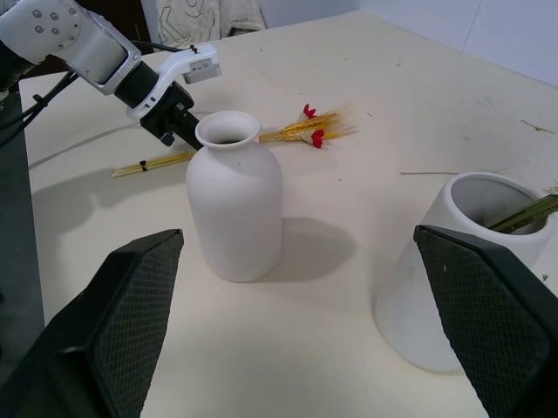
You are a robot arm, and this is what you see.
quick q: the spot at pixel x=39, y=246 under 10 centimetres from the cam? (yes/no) no
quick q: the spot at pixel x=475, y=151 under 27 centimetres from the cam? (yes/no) no
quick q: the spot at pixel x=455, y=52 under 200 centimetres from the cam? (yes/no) yes
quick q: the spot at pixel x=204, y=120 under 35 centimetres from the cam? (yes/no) yes
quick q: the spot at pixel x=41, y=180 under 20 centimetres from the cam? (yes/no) no
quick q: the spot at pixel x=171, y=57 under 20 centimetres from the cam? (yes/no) no
